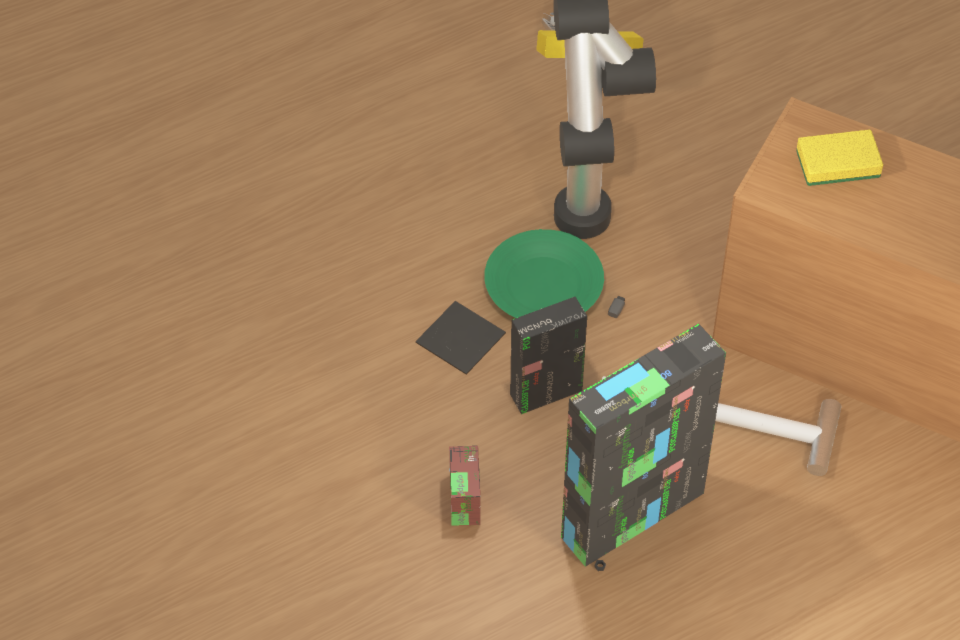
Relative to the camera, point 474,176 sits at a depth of three hundred thirteen centimetres.
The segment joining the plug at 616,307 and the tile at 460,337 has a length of twenty-three centimetres.
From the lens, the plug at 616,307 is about two hundred ninety-seven centimetres away.
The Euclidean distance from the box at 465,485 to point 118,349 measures fifty-six centimetres.
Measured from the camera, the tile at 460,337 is two hundred ninety-five centimetres away.
